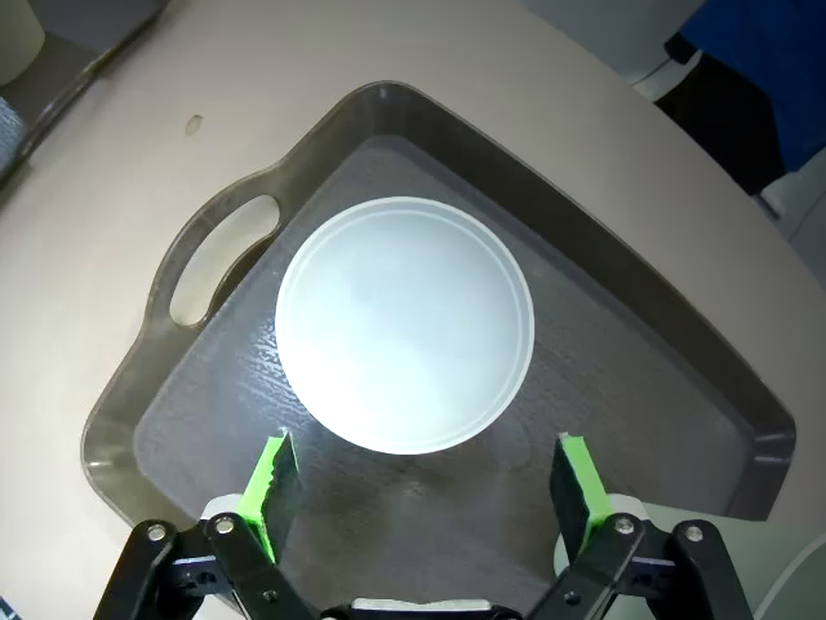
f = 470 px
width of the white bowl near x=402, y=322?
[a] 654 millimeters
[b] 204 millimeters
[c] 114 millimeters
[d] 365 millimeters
[c]
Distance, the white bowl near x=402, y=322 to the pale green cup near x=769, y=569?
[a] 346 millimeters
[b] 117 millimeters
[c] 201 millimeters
[c]
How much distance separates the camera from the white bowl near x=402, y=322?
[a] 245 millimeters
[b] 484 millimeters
[a]
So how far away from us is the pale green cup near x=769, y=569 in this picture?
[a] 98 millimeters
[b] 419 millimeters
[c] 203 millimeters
[a]
